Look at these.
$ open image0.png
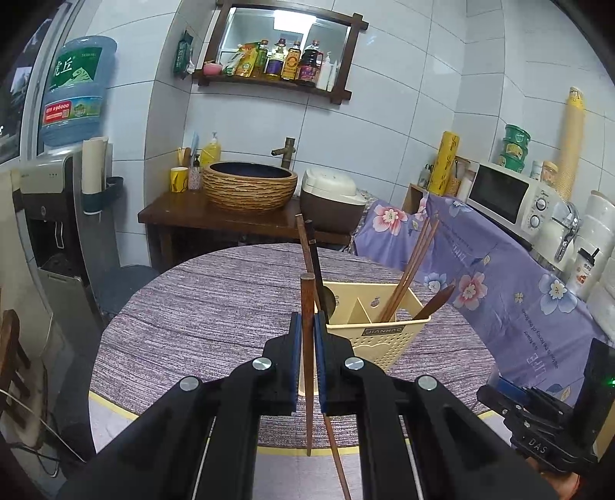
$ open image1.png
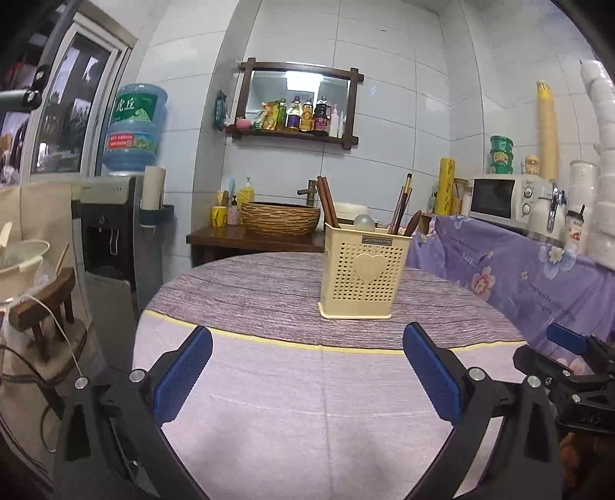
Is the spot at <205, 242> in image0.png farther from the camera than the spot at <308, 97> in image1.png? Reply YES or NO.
NO

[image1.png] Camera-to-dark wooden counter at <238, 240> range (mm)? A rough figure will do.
945

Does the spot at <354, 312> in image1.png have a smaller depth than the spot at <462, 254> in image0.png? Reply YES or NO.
YES

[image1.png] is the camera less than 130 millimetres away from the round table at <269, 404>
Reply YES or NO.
NO

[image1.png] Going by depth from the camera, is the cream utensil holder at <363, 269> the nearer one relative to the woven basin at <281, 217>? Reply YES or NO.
YES

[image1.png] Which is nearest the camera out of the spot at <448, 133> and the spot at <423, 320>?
spot at <423, 320>

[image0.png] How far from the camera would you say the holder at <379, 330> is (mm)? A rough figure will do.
232

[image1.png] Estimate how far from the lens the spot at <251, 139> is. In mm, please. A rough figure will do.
1267

